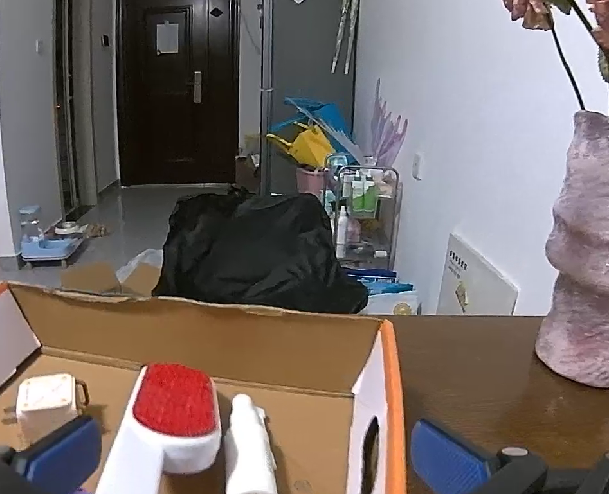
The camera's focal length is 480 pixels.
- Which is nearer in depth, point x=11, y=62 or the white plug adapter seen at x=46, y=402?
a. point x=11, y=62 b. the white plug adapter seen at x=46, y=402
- b
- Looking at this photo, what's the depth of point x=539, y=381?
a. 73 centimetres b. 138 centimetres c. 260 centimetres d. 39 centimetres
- d
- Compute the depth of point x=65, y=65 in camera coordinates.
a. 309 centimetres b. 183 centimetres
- a
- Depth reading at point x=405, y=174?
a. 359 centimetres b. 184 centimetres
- b
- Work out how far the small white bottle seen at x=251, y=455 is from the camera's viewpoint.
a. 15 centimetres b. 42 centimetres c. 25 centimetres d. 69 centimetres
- c
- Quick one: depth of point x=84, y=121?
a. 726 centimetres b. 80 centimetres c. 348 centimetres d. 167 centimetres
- c
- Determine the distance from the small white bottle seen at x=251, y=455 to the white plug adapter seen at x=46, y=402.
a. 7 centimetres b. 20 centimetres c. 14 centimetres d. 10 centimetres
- c
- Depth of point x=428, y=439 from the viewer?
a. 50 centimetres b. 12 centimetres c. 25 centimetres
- b
